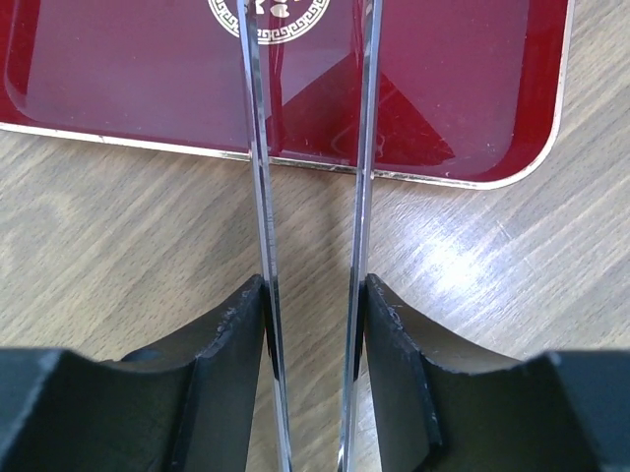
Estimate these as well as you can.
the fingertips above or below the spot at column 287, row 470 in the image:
above
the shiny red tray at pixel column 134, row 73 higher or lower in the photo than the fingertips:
higher
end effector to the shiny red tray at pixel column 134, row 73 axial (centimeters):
7.4
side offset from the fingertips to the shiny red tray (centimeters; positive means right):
-7.5
